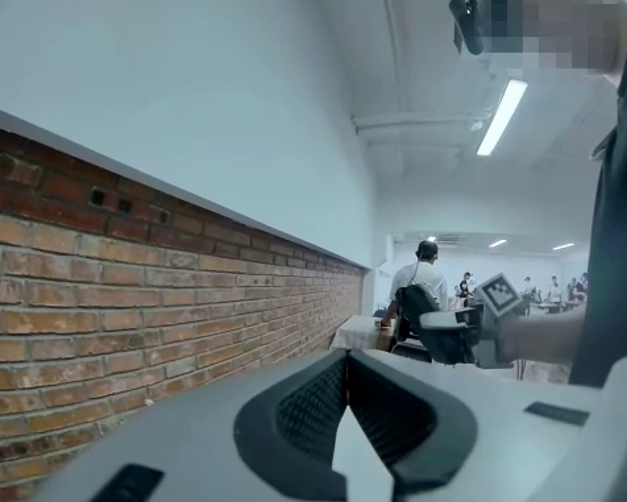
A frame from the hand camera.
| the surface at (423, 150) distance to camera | 8.5 ft |
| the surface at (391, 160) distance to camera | 9.2 ft |
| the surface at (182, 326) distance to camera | 1.9 ft |
